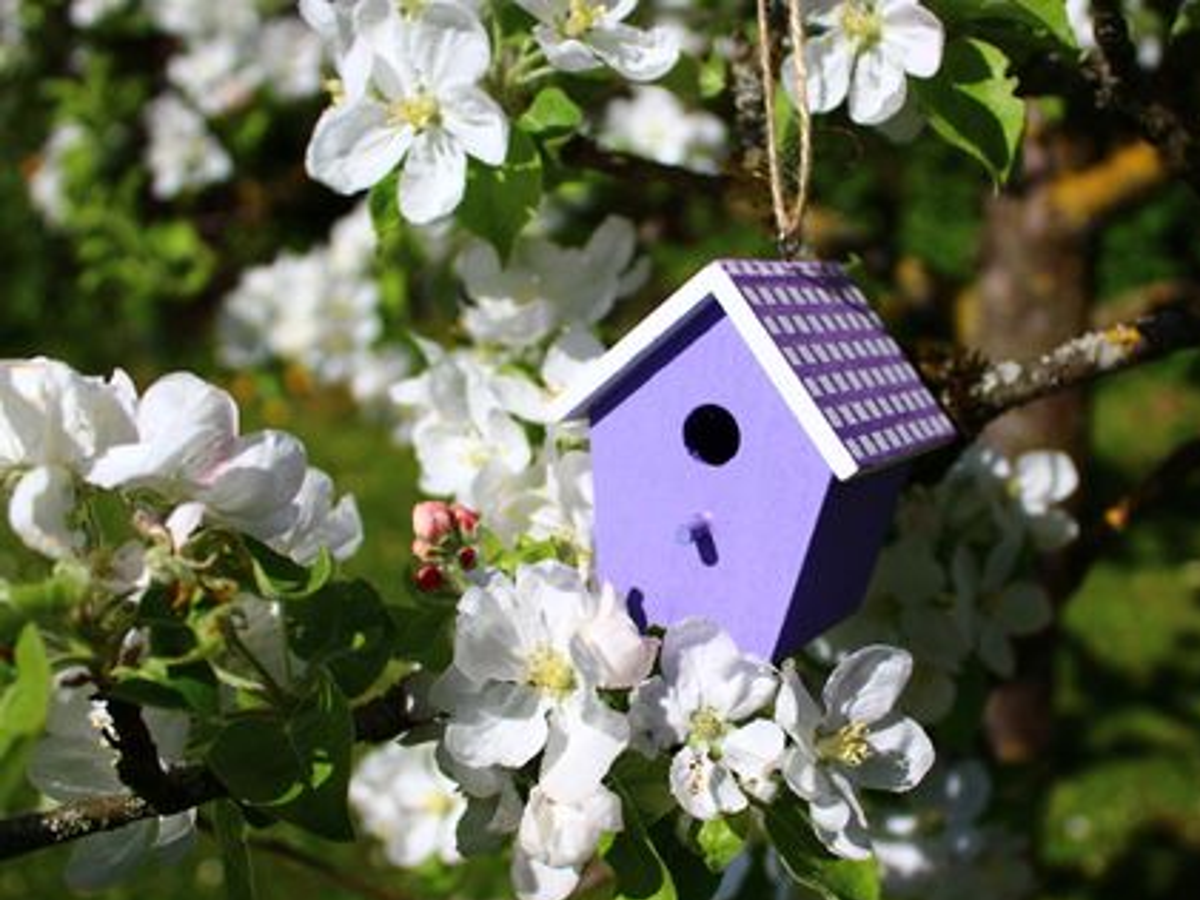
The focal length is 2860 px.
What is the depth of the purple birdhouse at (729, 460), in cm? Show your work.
Edge pixels: (603, 581), (894, 339)
True span ~ 8.1 cm
Apparent span = sqrt((894 - 603)**2 + (581 - 339)**2) = 378 px
Distance = focal length * true span / apparent span = 2860 * 8.1 / 378 = 61.3 cm
